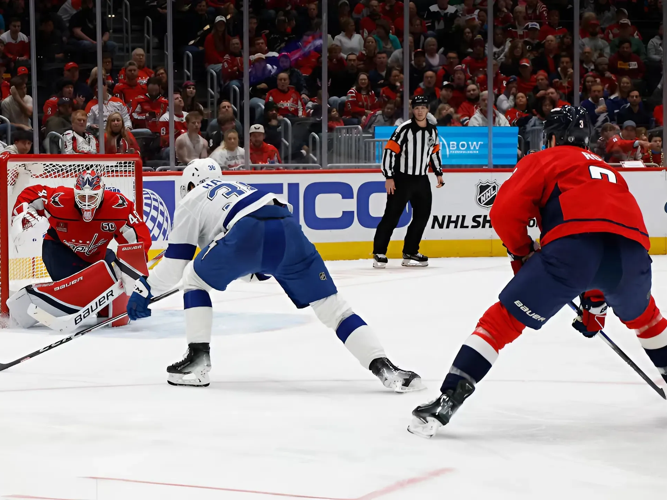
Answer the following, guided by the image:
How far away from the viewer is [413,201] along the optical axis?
16.8 metres

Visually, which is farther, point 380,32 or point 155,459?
point 380,32

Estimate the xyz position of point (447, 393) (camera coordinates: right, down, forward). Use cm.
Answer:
(34, 43, 570)

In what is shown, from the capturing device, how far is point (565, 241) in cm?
554

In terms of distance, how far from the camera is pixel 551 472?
5015 millimetres

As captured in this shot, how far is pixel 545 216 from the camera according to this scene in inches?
226

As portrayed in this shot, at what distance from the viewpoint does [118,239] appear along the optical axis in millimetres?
10618

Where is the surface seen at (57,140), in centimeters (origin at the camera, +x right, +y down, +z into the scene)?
(-230, -91, 1570)

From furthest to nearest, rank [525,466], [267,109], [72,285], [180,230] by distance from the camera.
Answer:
[267,109]
[72,285]
[180,230]
[525,466]

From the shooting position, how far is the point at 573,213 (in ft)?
18.2

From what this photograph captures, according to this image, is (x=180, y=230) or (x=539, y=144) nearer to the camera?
(x=180, y=230)

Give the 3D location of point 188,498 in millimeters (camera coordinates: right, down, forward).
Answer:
(-354, 606, 4602)

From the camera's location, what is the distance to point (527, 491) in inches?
185

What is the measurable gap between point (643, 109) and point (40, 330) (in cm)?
1016

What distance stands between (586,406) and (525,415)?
0.36m

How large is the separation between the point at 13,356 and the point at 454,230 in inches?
391

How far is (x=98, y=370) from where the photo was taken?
8016 millimetres

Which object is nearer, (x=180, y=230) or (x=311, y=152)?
(x=180, y=230)

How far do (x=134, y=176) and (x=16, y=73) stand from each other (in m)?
4.58

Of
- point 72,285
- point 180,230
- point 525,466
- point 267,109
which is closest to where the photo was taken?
point 525,466

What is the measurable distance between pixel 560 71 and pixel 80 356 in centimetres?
1186

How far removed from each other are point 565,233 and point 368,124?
12.6 meters

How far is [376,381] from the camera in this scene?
24.7ft
